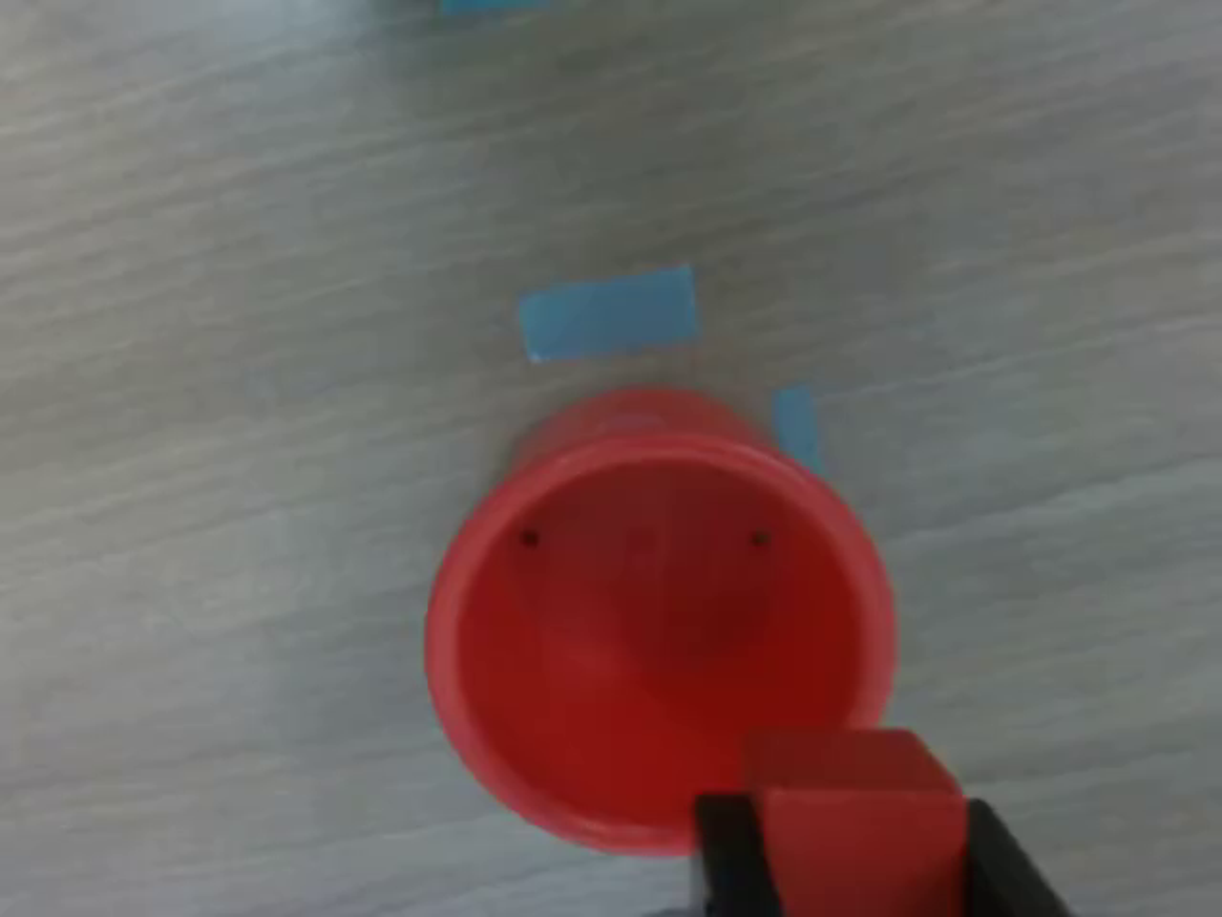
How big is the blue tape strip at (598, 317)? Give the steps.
Actual size ~ 4.4 cm
Opposite edges: (521, 329), (695, 303)
Apparent size = sqrt((695 - 521)**2 + (329 - 303)**2) = 176 px
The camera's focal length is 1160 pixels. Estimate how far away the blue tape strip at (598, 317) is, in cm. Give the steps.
Depth = focal length * actual size / apparent size = 1160 * 4.4 / 176 = 29.0 cm
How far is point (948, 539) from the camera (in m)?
0.309
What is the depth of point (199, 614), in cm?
31.2
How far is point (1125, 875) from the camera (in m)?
0.342
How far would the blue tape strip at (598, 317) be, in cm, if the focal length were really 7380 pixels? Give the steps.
Depth = focal length * actual size / apparent size = 7380 * 4.4 / 176 = 184.5 cm
